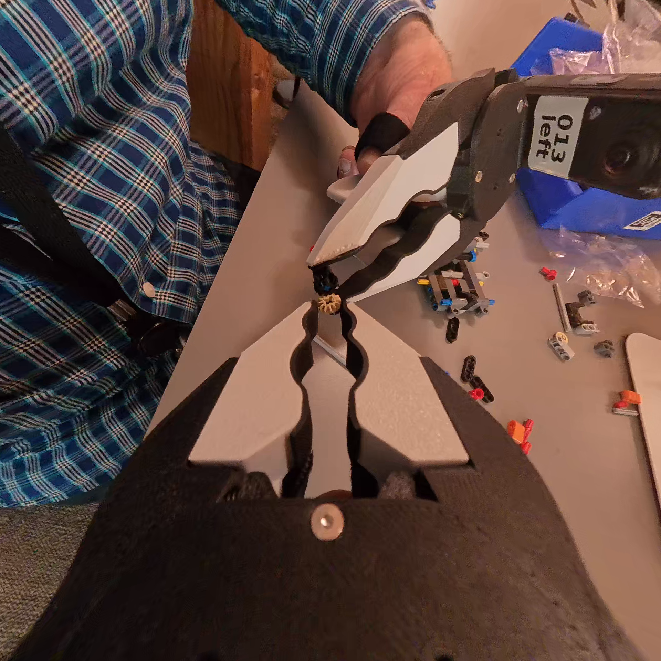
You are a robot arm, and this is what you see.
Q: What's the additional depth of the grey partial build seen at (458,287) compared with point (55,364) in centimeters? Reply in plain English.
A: Looks like 8.4 cm.
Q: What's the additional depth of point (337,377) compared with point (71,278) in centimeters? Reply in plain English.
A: Looks like 5.9 cm.
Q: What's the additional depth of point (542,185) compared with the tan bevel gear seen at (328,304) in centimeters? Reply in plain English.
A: Looks like 15.9 cm.
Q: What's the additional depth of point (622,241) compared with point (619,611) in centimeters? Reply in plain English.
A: Looks like 15.7 cm.
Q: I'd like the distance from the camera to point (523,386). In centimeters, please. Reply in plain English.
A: Close to 23.4 cm.
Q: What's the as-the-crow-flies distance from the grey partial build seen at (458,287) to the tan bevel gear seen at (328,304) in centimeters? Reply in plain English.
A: roughly 15.8 cm
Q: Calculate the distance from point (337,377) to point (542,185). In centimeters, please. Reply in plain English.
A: About 31.5 cm apart.
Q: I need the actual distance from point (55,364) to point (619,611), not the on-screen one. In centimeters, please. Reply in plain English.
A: It's about 38.9 cm.
